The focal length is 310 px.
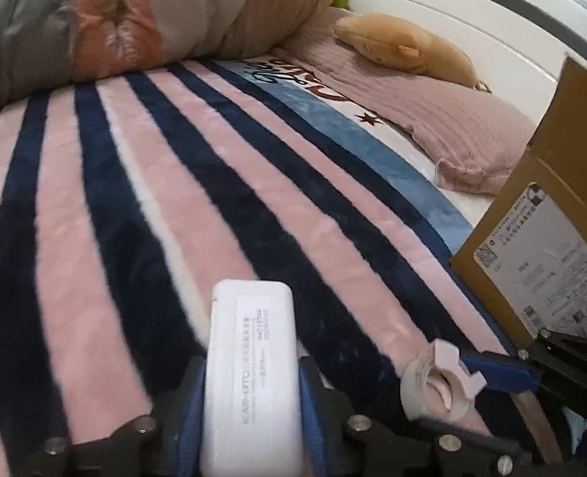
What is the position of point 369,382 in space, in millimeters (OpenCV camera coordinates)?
(36, 63, 126)

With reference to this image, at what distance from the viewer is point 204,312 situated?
128 mm

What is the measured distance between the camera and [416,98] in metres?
0.356

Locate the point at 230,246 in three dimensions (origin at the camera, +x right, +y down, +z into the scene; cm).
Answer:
(-3.3, 0.4, 16.1)

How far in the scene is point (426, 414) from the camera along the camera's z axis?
108 millimetres

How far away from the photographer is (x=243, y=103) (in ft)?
1.062

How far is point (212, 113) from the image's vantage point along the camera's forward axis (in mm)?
286

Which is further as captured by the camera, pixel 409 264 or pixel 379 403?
pixel 409 264

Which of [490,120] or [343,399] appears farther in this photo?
[490,120]

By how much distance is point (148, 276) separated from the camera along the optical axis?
5.22 inches

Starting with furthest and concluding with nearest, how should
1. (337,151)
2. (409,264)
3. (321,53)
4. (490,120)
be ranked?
(321,53), (490,120), (337,151), (409,264)

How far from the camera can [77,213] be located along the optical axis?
0.149m

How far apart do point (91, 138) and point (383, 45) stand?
387 mm

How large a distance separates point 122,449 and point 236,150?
0.725 ft

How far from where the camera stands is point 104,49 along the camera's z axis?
29.8 centimetres

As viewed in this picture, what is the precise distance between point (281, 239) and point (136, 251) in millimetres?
79

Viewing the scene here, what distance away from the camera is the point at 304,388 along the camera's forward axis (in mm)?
96

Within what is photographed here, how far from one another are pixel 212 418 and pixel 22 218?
16.5 cm

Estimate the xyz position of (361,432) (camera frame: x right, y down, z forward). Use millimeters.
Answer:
(20, 51, 69)

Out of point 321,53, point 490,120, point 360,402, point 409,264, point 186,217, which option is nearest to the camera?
point 360,402

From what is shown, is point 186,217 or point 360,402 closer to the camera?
point 360,402

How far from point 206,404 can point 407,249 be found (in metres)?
0.165

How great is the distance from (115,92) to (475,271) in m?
0.410
